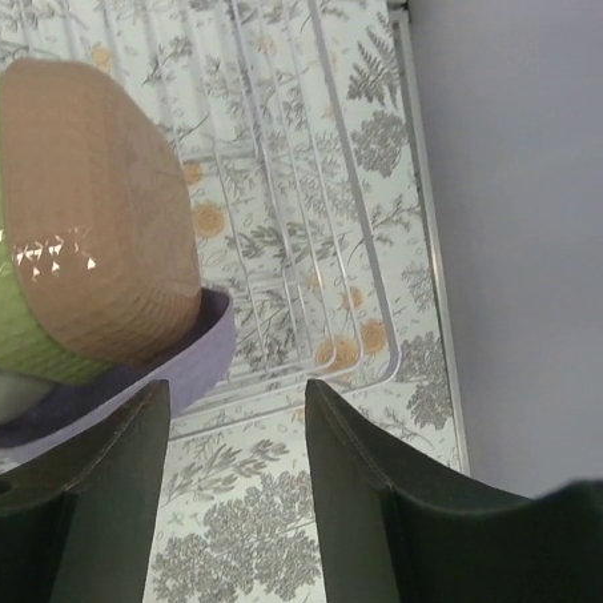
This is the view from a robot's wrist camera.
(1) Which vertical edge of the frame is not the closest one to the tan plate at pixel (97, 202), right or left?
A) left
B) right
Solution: B
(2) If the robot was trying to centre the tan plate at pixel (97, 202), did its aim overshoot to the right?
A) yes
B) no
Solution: A
